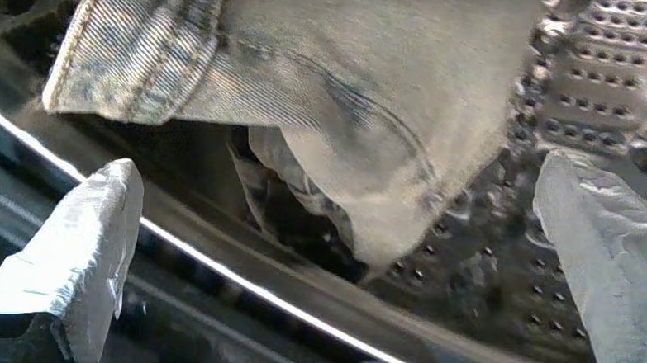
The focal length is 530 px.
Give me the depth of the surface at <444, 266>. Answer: The surface at <444, 266> appears at a camera distance of 29.7 cm.
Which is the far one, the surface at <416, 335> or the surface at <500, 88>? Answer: Between the surface at <416, 335> and the surface at <500, 88>, the more distant from the lens is the surface at <500, 88>.
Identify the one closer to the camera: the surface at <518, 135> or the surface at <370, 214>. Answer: Looking at the surface at <518, 135> and the surface at <370, 214>, what sits nearer the lens is the surface at <370, 214>.
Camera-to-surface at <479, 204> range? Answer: Relative to the camera, the surface at <479, 204> sits at a depth of 31.2 cm.
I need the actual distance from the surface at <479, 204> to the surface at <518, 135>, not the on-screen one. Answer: distance from the surface at <479, 204> to the surface at <518, 135> is roughly 5.2 cm
